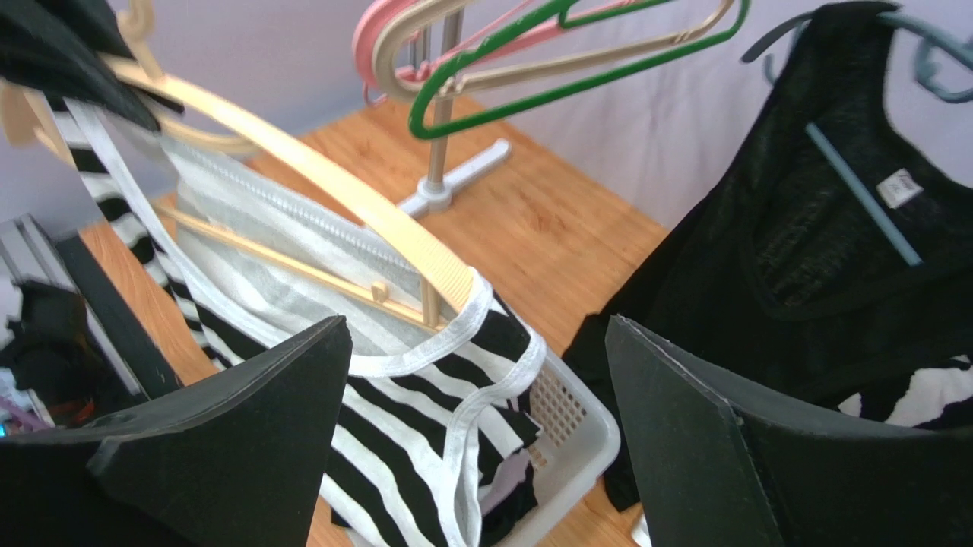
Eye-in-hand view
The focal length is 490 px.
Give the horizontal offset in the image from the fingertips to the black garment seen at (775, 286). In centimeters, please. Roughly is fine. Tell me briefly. Around 26 cm to the right.
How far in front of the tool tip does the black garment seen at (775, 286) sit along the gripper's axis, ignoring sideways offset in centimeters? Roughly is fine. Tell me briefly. Around 18 cm forward.
